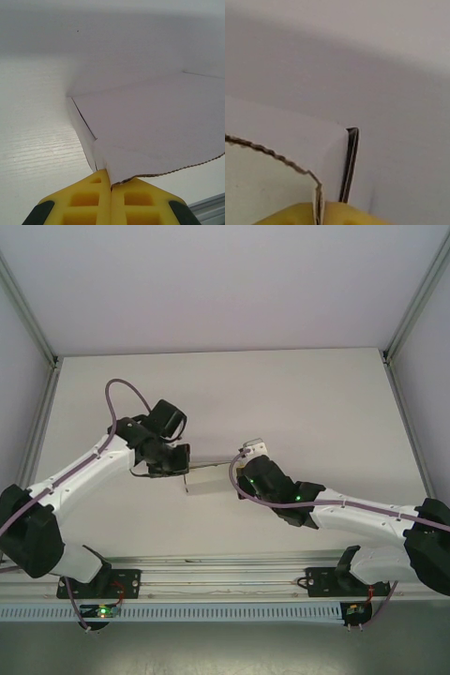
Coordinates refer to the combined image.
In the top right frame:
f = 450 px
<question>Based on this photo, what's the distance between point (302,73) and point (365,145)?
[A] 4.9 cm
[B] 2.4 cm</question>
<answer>[A]</answer>
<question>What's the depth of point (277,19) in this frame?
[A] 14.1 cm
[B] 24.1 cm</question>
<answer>[B]</answer>
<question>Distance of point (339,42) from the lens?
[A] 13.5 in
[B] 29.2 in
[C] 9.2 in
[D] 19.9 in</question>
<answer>[C]</answer>
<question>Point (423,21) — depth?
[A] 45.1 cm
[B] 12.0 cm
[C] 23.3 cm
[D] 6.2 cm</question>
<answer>[C]</answer>
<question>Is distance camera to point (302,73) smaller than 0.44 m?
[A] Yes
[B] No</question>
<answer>[A]</answer>
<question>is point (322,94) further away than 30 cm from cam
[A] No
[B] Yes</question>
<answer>[A]</answer>
